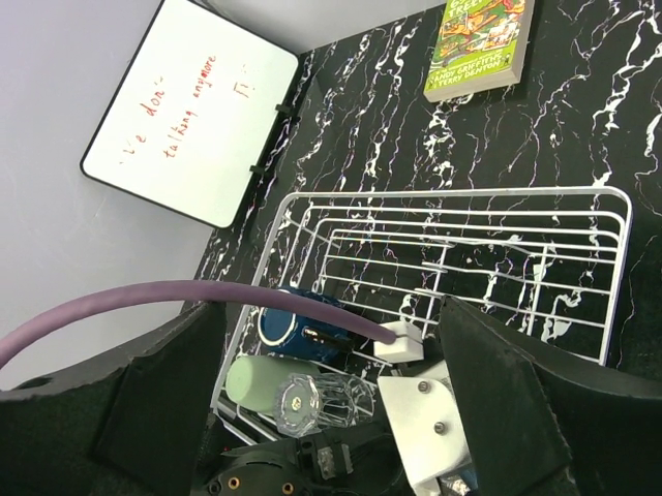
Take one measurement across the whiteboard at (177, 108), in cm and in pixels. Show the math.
Physical span ~ 28.7 cm
Endpoints: (123, 81), (262, 150)
Apparent span = sqrt((262 - 123)**2 + (150 - 81)**2) = 155 px
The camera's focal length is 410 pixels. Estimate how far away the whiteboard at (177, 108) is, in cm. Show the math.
Distance = focal length * physical span / apparent span = 410 * 28.7 / 155 = 75.9 cm
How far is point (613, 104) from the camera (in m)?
0.44
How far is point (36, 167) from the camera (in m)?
0.69
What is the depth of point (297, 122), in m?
0.83
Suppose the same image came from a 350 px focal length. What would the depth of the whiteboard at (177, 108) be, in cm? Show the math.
Distance = focal length * physical span / apparent span = 350 * 28.7 / 155 = 64.8 cm
